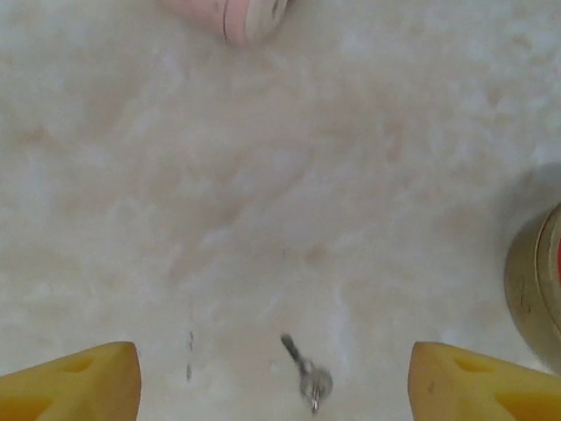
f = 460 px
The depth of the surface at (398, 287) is 239 mm.
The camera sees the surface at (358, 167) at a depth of 259 mm.
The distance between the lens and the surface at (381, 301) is 236 mm.
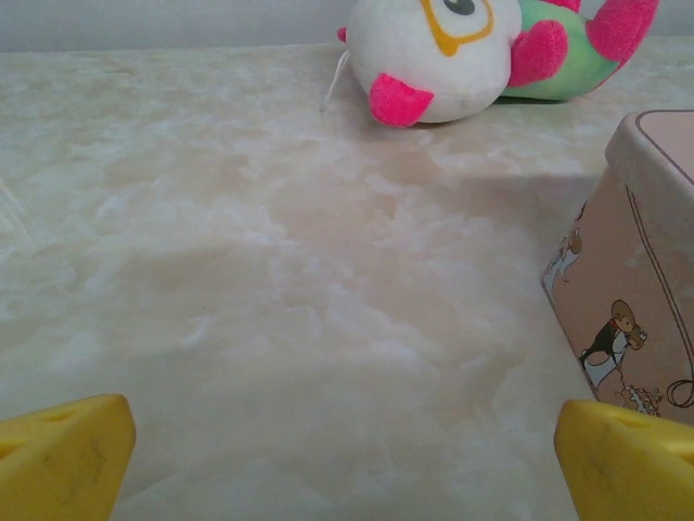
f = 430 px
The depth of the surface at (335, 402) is 165 mm.
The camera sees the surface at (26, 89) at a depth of 324 mm.
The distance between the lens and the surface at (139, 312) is 190 mm.
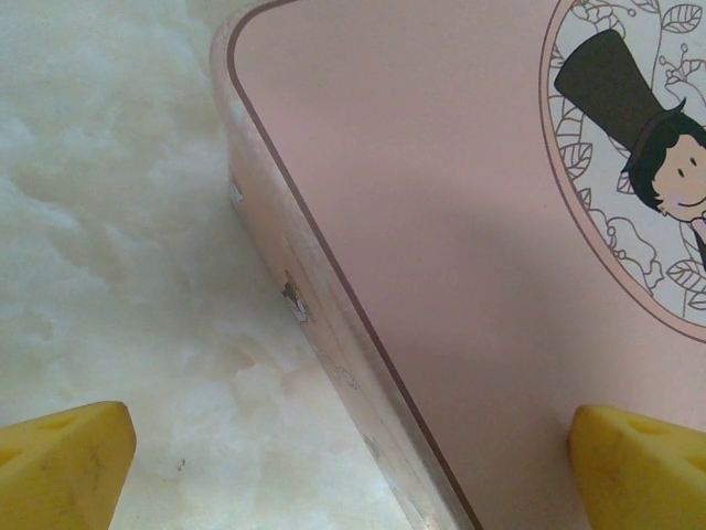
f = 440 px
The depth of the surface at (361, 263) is 91 mm.
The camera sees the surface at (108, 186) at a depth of 159 mm.
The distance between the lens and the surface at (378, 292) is 91 mm.
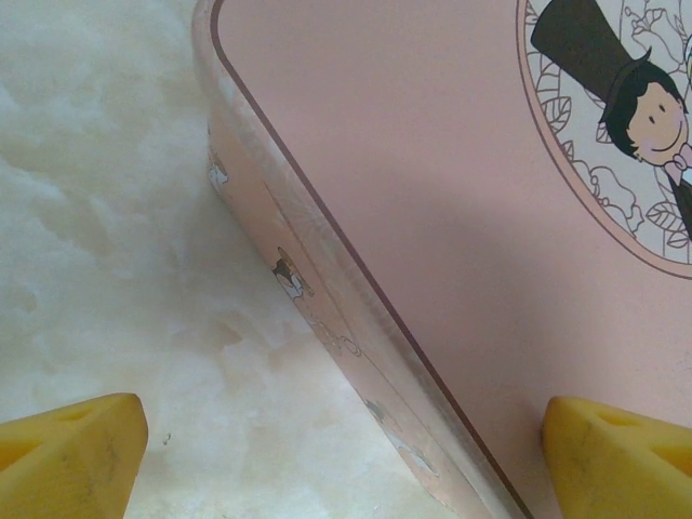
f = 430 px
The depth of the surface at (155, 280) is 154 mm.
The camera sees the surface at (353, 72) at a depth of 91 mm.
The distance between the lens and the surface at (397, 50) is 95 mm.
